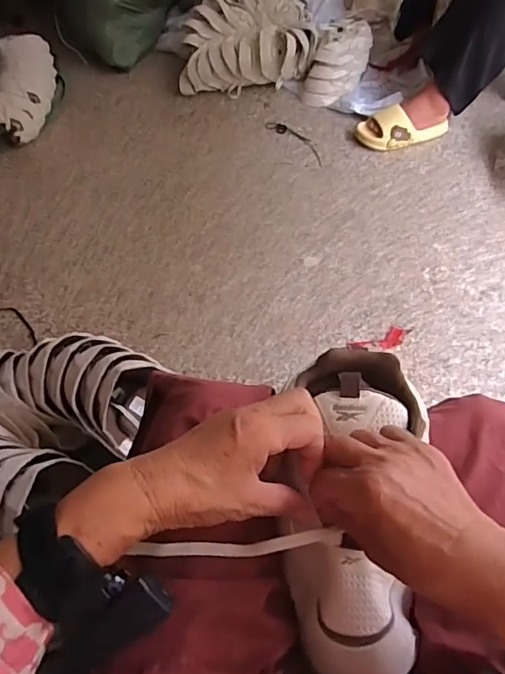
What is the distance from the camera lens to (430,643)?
34.6 centimetres

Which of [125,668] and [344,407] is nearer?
[125,668]

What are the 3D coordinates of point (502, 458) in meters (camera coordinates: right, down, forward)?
(0.195, 0.095, 0.397)

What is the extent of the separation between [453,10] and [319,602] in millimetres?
1368

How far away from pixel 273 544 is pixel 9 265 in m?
0.97

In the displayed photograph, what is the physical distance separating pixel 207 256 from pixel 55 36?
104.9 cm

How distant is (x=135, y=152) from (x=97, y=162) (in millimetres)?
101

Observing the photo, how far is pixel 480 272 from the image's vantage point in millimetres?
1073

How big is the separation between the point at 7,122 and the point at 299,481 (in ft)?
4.25

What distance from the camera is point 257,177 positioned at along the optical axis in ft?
4.13

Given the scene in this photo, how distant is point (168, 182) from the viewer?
4.097 ft

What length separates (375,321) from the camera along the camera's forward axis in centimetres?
101.0

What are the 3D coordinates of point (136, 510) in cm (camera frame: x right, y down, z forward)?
(-6.7, 10.0, 29.2)

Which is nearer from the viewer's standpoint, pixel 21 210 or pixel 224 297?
pixel 224 297

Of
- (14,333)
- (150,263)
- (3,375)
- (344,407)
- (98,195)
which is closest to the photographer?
(344,407)

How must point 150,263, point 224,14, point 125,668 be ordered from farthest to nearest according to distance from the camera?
point 224,14 → point 150,263 → point 125,668

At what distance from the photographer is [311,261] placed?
1.10m

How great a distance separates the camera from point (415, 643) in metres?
0.35

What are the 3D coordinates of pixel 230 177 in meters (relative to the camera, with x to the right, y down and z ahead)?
(-0.056, -0.399, 1.257)

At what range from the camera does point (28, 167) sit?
128.2 centimetres

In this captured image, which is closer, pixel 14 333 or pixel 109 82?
pixel 14 333

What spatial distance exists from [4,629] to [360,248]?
3.251ft

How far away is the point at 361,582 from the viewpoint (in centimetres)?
34.7
